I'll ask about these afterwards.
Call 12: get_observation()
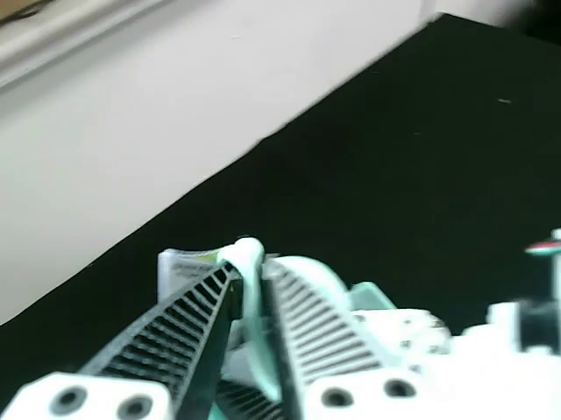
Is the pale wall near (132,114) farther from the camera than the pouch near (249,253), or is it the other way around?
the pale wall
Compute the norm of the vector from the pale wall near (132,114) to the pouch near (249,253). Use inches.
16 in
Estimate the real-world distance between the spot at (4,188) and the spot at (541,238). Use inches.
22 in
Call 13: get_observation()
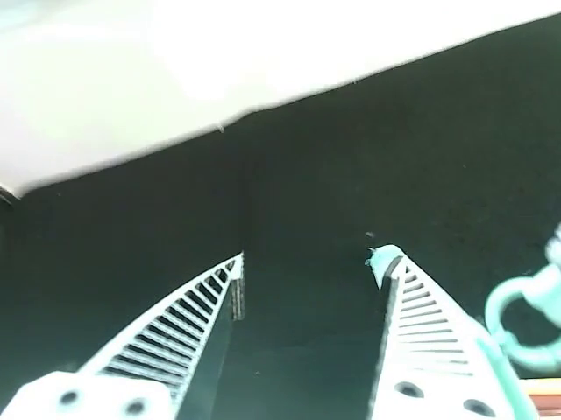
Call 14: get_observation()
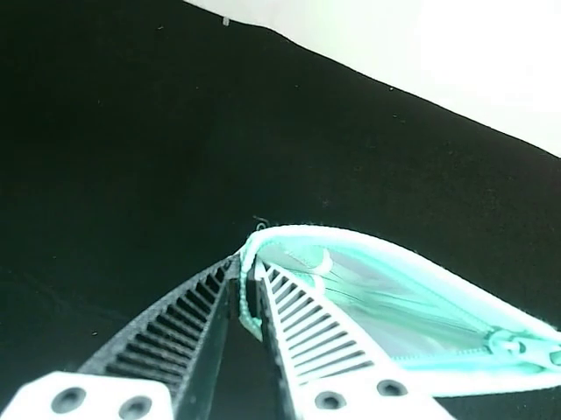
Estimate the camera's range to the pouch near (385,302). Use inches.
7 in
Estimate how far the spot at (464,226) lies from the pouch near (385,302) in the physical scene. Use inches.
6 in
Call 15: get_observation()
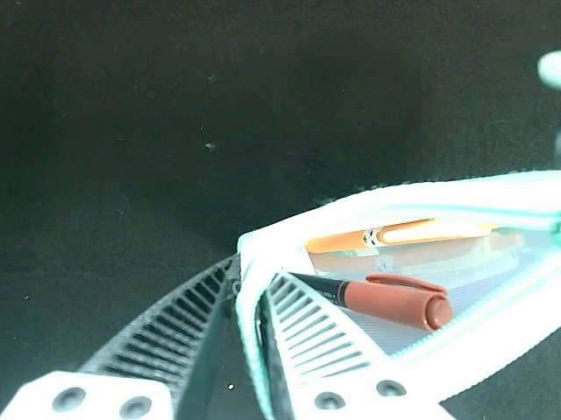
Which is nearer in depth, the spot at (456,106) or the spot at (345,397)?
the spot at (345,397)
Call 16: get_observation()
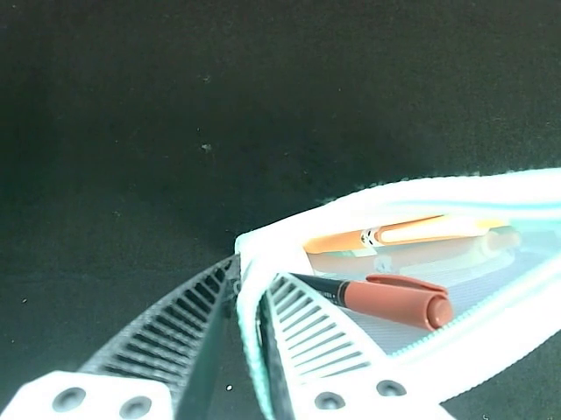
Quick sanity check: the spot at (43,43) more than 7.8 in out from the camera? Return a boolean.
true
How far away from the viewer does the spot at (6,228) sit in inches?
11 in
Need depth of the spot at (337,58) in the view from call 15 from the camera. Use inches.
12 in
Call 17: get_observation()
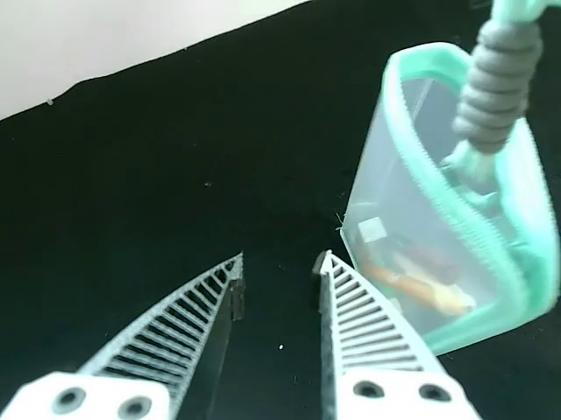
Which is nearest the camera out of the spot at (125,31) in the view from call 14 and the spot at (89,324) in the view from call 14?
the spot at (89,324) in the view from call 14
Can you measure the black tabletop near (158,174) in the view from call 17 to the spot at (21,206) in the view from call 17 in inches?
6 in
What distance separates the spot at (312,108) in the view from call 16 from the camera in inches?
12 in
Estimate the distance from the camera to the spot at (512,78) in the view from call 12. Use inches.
22 in
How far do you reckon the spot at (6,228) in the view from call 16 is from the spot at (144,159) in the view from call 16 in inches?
4 in
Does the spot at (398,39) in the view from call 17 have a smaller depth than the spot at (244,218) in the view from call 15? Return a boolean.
false
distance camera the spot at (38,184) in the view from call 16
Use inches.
11 in
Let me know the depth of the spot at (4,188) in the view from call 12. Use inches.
17 in
